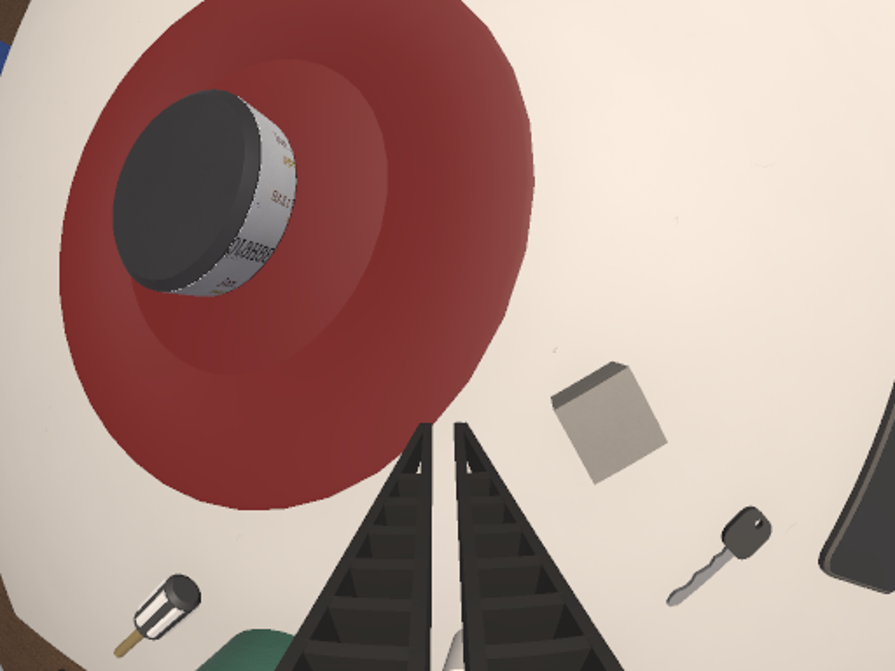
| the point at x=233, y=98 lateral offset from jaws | 0.08 m left |
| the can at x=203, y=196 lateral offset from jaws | 0.09 m left |
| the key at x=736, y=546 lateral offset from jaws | 0.11 m right |
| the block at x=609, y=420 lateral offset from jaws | 0.05 m right |
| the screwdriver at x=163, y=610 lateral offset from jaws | 0.15 m left |
